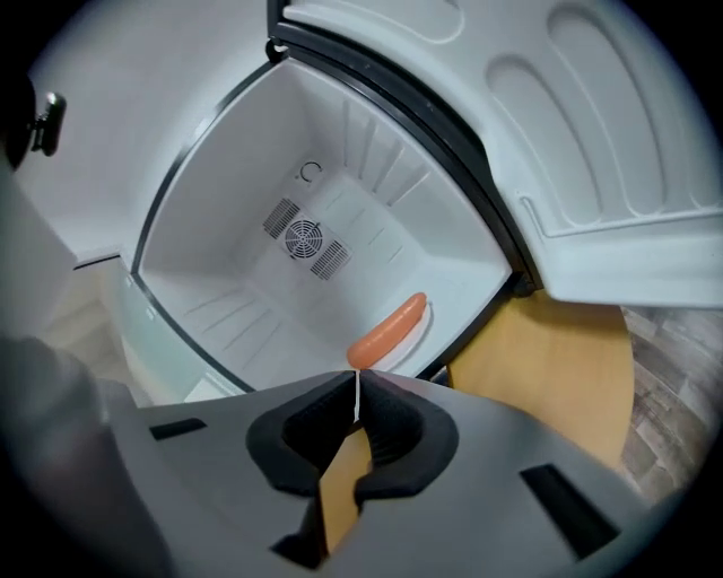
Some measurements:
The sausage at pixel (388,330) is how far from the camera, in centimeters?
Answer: 26.7 centimeters
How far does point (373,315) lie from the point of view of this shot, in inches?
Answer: 16.2 inches
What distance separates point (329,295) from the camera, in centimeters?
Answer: 39.4 centimeters
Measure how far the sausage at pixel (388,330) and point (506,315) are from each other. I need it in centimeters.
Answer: 18.4 centimeters
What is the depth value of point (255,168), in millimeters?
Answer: 237 millimeters
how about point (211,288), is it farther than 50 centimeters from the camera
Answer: No
